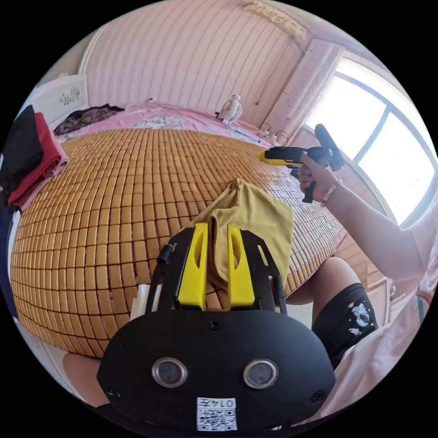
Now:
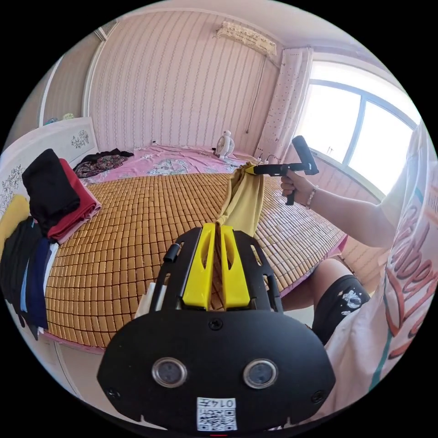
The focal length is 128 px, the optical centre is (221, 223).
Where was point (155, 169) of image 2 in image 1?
[144, 123]
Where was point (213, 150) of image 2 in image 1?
[217, 114]
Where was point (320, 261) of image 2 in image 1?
[326, 258]
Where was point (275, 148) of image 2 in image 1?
[284, 126]
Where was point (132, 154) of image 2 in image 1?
[123, 109]
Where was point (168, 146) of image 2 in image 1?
[166, 104]
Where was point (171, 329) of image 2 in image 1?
on the gripper
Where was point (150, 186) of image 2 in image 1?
[132, 138]
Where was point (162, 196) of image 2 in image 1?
[144, 149]
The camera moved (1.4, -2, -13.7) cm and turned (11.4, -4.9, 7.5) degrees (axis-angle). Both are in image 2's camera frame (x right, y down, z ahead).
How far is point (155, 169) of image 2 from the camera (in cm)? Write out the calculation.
Same point in image 1: (144, 123)
Lens distortion: too large to triangulate
Depth by eye ≈ 80.3 cm
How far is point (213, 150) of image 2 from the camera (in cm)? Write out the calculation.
Same point in image 1: (217, 114)
Lens distortion: too large to triangulate
Depth by eye ≈ 152.4 cm
